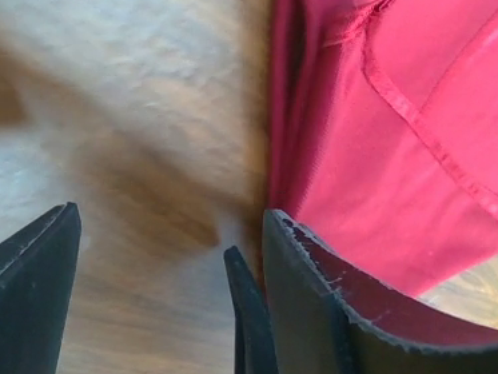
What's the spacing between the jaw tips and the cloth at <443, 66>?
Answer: 0.192 meters away.
